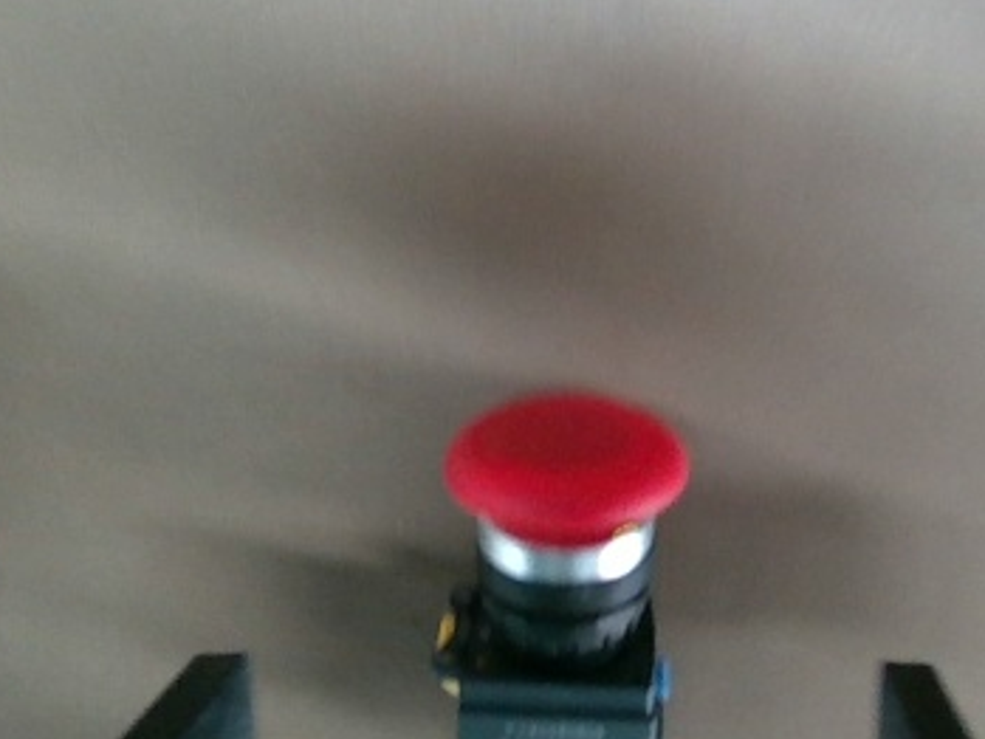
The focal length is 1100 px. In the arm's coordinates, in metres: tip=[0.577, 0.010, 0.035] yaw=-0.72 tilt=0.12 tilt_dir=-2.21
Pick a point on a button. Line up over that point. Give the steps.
Button: at (560, 573)
Where the gripper would land: (579, 647)
Gap right in the picture ≈ -0.003 m
Gap up in the picture ≈ 0.014 m
Picture right, in the arm's axes = (cos(yaw), sin(yaw)) = (cos(-0.72), sin(-0.72)) = (0.752, -0.659)
Picture up, in the arm's axes = (-sin(yaw), cos(yaw)) = (0.659, 0.752)
Move = gap right × picture right + gap up × picture up = -0.003 × (0.752, -0.659) + 0.014 × (0.659, 0.752) = (0.007, 0.013) m
New position = tip + move = (0.577, 0.010) + (0.007, 0.013) = (0.584, 0.023) m
Length of the move = √(0.007² + 0.013²) = 0.015 m
Lined up before the move (within 0.02 m)? 0.015 < 0.02, so yes
